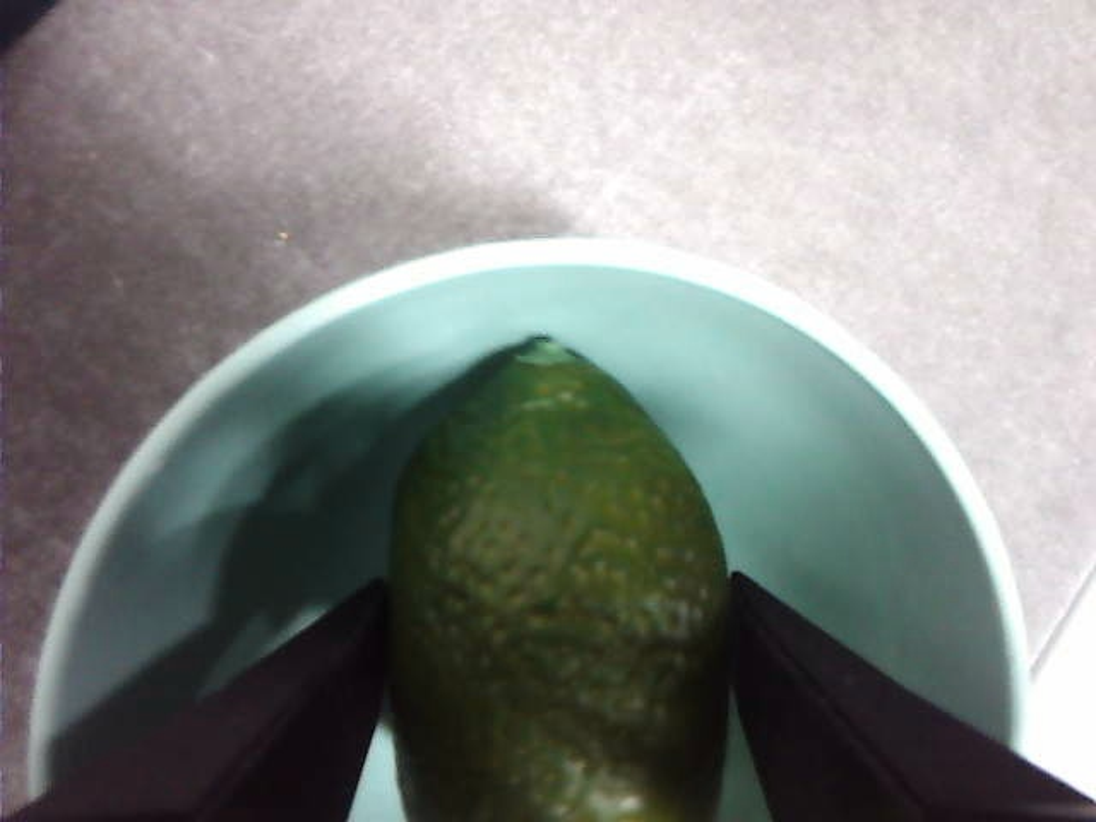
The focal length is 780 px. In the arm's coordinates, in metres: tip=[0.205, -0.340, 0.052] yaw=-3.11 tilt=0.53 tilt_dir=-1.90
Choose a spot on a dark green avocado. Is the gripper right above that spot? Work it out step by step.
Dark green avocado: pixel (557, 584)
Spot straight below the gripper: (567, 598)
Error right in the picture ≈ -0.009 m
Error up in the picture ≈ 0.005 m
Picture right, in the arm's axes = (cos(yaw), sin(yaw)) = (cos(-3.11), sin(-3.11)) = (-1.000, -0.032)
Picture up, in the arm's axes = (-sin(yaw), cos(yaw)) = (0.032, -1.000)
Move = error right * picture right + error up * picture up = -0.009 * (-1.000, -0.032) + 0.005 * (0.032, -1.000) = (0.009, -0.005) m
Target = tip + move = (0.205, -0.340) + (0.009, -0.005) = (0.214, -0.345) m
Distance to move = sqrt(0.009^2 + (-0.005)^2) = 0.010 m
Lined up (within 0.02 m)? 0.010 < 0.02, so yes
